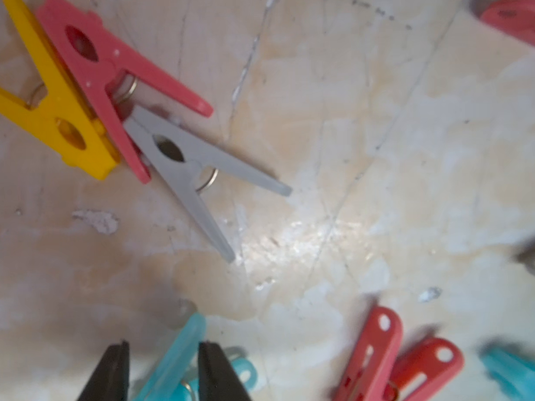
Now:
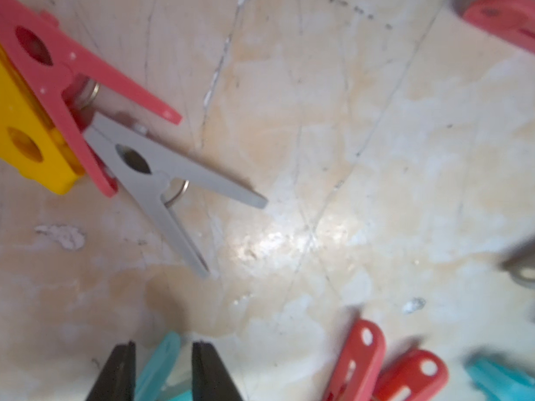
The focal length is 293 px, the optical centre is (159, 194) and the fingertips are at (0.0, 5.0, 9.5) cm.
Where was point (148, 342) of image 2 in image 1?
[174, 324]
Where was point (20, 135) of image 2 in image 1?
[65, 124]
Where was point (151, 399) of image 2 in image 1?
[176, 378]
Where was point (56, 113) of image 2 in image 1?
[99, 105]
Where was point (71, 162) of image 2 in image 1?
[111, 150]
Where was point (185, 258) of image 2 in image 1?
[214, 244]
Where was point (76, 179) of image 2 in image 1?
[114, 166]
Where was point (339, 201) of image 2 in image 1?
[359, 192]
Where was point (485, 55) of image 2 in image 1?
[502, 54]
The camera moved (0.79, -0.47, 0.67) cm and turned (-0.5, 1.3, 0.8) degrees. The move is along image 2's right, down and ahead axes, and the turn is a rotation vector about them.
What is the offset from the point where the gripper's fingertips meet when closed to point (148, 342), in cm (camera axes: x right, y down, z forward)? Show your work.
Match in image 1: (174, 324)
Lens distortion: small
Without the rotation = (174, 324) rotated by (0.5, -1.3, -0.8) degrees = (169, 321)
Parallax in x = 169 − 148 = 21 px
Pixels from centre = 169 − 159 = 10 px
Depth = (focal length × move right − pixels from centre × move ahead) ÷ parallax = (293 × 0.79 − 10 × 0.67) ÷ 21 = (231.47 − 6.7) ÷ 21 = 224.77 ÷ 21 = 10.7 cm
Right of the camera ≈ -0.4 cm
Down from the camera ≈ 5.1 cm
Offset = (right, down, depth) − fingertips = (-0.4, 5.1, 10.7) − (0.0, 5.0, 9.5) = (-0.4, 0.1, 1.2) cm
Would the fingertips close on that exact spot? maybe
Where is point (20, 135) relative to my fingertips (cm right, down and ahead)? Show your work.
Match in image 1: (65, 124)
Lens distortion: small
Without the rotation = (65, 124) rotated by (0.5, -1.3, -0.8) degrees = (56, 122)
Parallax in x = 56 − 20 = 36 px
Pixels from centre = 56 − 159 = -103 px
Depth = (focal length × move right − pixels from centre × move ahead) ÷ parallax = (293 × 0.79 − (-103) × 0.67) ÷ 36 = (231.47 − (-69.01)) ÷ 36 = 300.48 ÷ 36 = 8.3 cm
Right of the camera = (x − centre x) × depth ÷ focal length = (20 − 159) × 8.3 ÷ 293 = -3.9 cm
Down from the camera = (y − centre y) × depth ÷ focal length = (135 − 194) × 8.3 ÷ 293 = -1.7 cm
Offset = (right, down, depth) − fingertips = (-3.9, -1.7, 8.3) − (0.0, 5.0, 9.5) = (-3.9, -6.7, -1.2) cm
Would the fingertips close on that exact spot? no
